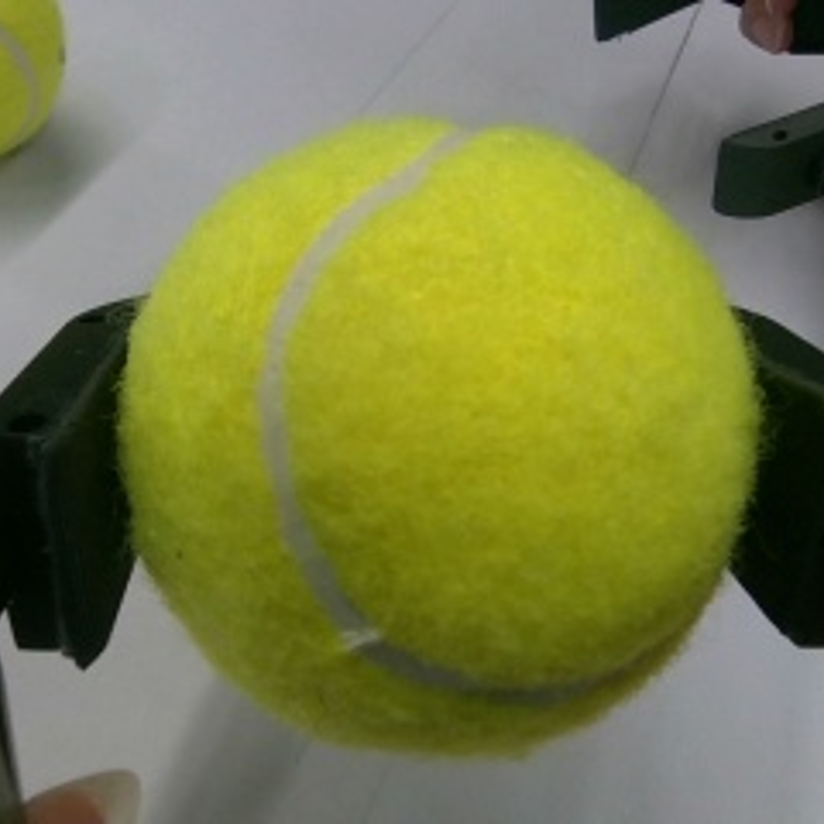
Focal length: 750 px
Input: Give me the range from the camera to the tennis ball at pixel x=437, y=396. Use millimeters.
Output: 65 mm.
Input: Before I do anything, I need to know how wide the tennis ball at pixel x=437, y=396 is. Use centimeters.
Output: 7 cm.
